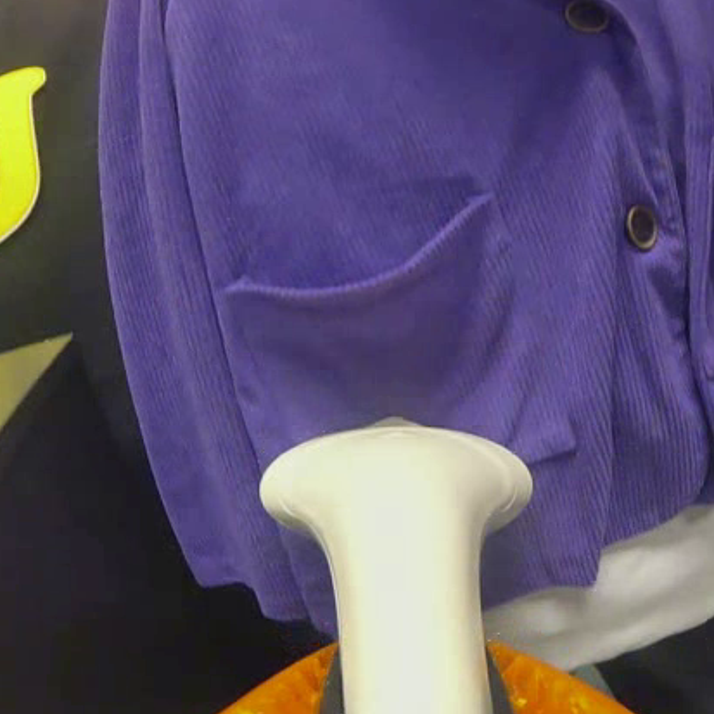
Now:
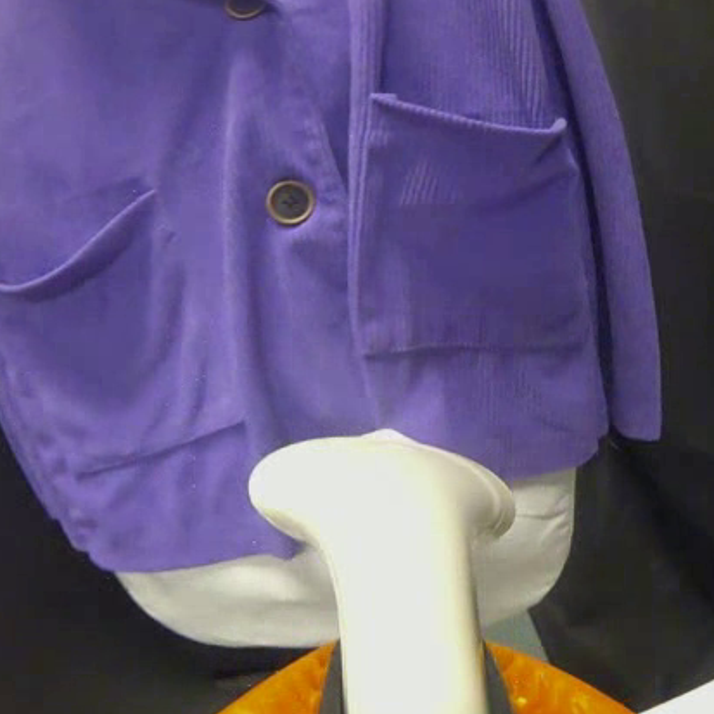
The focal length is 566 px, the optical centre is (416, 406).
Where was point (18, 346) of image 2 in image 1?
[272, 372]
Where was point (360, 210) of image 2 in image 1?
[706, 242]
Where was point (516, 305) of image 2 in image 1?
out of view
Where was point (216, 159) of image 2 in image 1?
[562, 171]
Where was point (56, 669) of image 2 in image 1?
out of view
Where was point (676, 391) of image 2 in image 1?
out of view
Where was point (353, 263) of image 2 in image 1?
[698, 291]
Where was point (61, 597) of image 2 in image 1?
[230, 679]
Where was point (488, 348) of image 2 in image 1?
out of view
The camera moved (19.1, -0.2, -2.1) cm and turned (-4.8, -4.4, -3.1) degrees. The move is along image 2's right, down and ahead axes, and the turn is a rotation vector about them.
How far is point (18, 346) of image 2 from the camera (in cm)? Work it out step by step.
Same point in image 1: (272, 372)
Lens distortion: too large to triangulate
Estimated depth ~ 26.5 cm
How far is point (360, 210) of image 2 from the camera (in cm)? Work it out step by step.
Same point in image 1: (706, 242)
Lens distortion: too large to triangulate
Estimated depth ~ 25.0 cm
